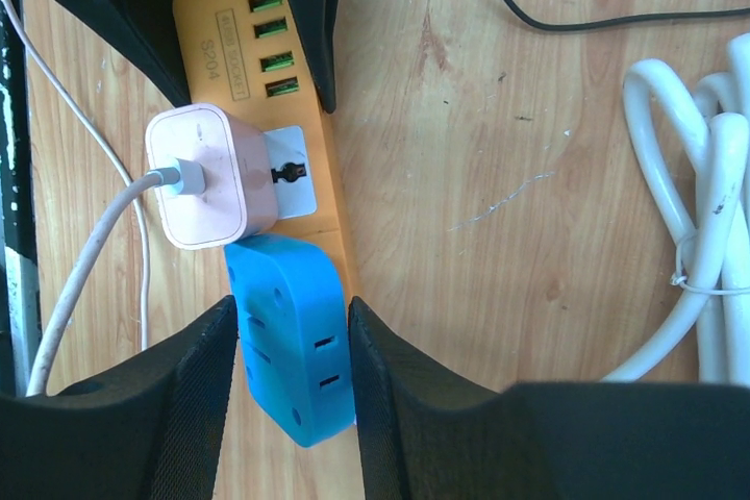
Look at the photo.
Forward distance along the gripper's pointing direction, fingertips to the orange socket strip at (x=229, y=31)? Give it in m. 0.089 m
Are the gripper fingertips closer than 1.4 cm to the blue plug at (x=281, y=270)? Nope
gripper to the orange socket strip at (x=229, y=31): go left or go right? Left
